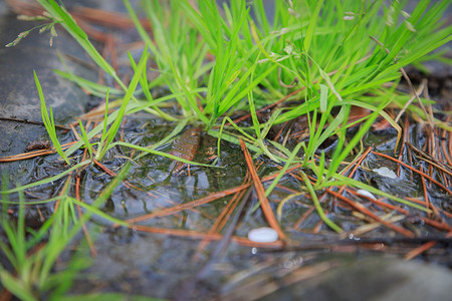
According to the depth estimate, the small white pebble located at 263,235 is 12.8 centimeters from the camera.
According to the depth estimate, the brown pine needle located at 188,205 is 14.1 centimeters from the camera.
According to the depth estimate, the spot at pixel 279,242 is 12.6 centimeters from the camera.
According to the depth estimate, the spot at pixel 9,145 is 15.8 centimeters from the camera.
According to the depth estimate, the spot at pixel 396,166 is 16.2 centimeters from the camera.
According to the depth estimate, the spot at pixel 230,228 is 12.9 centimeters from the camera.
